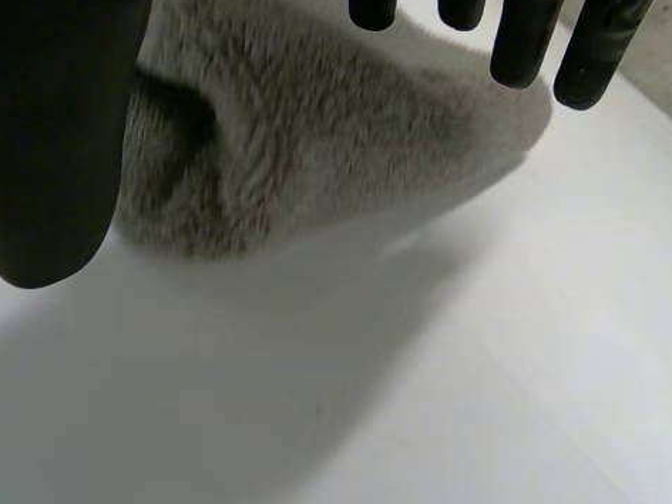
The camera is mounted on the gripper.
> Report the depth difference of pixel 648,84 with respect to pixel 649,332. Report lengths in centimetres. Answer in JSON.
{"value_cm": 35.2}
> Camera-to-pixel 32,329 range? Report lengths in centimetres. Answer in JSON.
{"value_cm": 13.3}
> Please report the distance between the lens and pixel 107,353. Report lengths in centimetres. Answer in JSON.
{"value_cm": 13.7}
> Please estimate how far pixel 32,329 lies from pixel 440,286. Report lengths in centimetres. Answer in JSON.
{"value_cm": 12.5}
